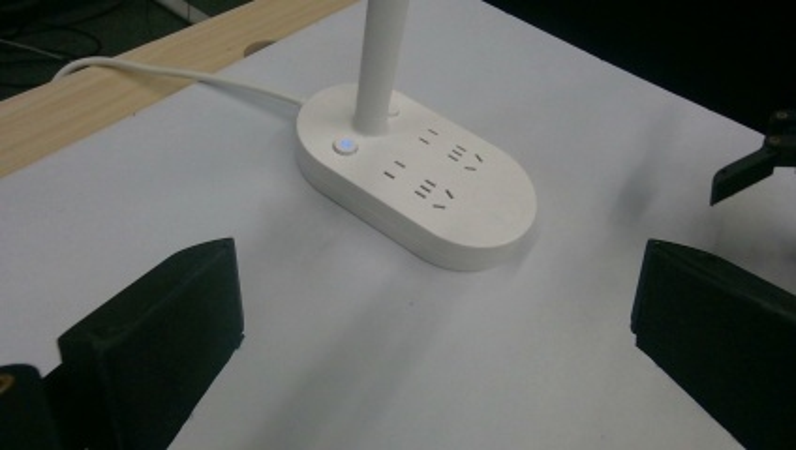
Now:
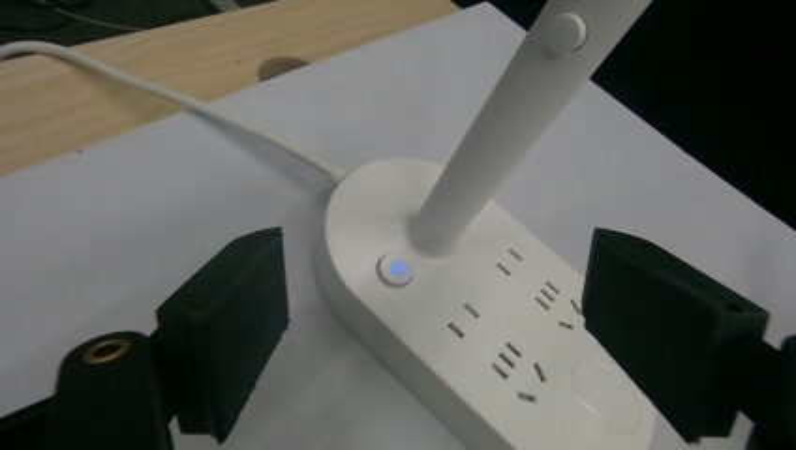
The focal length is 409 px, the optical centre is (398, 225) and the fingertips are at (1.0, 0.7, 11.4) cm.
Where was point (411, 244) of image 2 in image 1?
[355, 131]
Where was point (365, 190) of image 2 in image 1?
[320, 105]
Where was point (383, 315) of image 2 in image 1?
[338, 170]
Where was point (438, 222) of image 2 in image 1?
[364, 111]
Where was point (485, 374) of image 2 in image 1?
[409, 196]
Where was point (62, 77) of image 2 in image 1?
[110, 78]
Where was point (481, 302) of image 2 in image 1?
[407, 159]
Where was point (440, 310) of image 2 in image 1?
[377, 165]
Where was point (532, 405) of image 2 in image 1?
[442, 210]
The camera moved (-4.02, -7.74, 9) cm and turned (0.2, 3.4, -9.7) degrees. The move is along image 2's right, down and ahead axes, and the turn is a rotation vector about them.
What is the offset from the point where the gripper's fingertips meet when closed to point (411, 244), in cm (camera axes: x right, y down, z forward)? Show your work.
In image 1: (355, 131)
Lens distortion: small
With the camera's turn undone = (355, 131) rotated by (-0.2, -3.4, 9.7) degrees = (347, 124)
Shift in y = 124 - 244 = -120 px
Pixels from centre = 124 - 225 = -101 px
Depth = (focal length · move down - pixels from centre · move ahead) / shift = (409 · (-7.74) - (-101) · 9) / (-120) = (-3165.66 - (-909)) / (-120) = -2256.66 / (-120) = 18.8 cm
Right of the camera = (x - centre x) · depth / focal length = (411 - 398) · 18.8 / 409 = 0.6 cm
Down from the camera = (y - centre y) · depth / focal length = (244 - 225) · 18.8 / 409 = 0.9 cm
From the fingertips = (right, down, depth) - fingertips = (0.6, 0.9, 18.8) - (1.0, 0.7, 11.4) = (-0.4, 0.2, 7.4) cm
Would closing now pinch that exact spot? no
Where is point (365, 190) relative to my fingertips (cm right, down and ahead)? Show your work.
In image 1: (320, 105)
Lens distortion: small
With the camera's turn undone = (320, 105) rotated by (-0.2, -3.4, 9.7) degrees = (316, 92)
Shift in y = 92 - 190 = -98 px
Pixels from centre = 92 - 225 = -133 px
Depth = (focal length · move down - pixels from centre · move ahead) / shift = (409 · (-7.74) - (-133) · 9) / (-98) = (-3165.66 - (-1197)) / (-98) = -1968.66 / (-98) = 20.1 cm
Right of the camera = (x - centre x) · depth / focal length = (365 - 398) · 20.1 / 409 = -1.6 cm
Down from the camera = (y - centre y) · depth / focal length = (190 - 225) · 20.1 / 409 = -1.7 cm
From the fingertips = (right, down, depth) - fingertips = (-1.6, -1.7, 20.1) - (1.0, 0.7, 11.4) = (-2.6, -2.4, 8.7) cm
Would closing now pinch that exact spot? no
